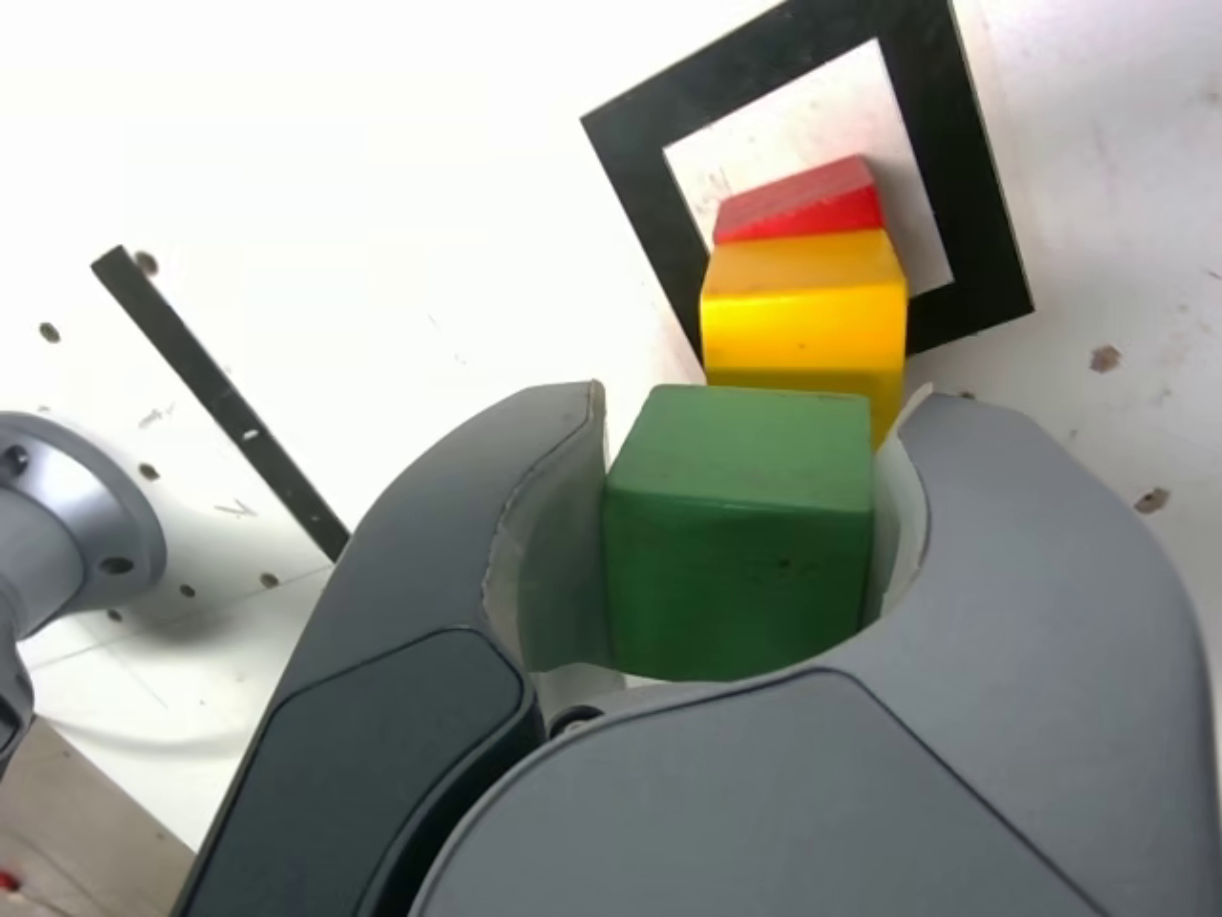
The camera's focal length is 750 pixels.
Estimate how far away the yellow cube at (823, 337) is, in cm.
14.9
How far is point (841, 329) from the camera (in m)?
0.148
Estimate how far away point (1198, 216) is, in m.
0.195
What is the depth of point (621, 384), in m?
0.255
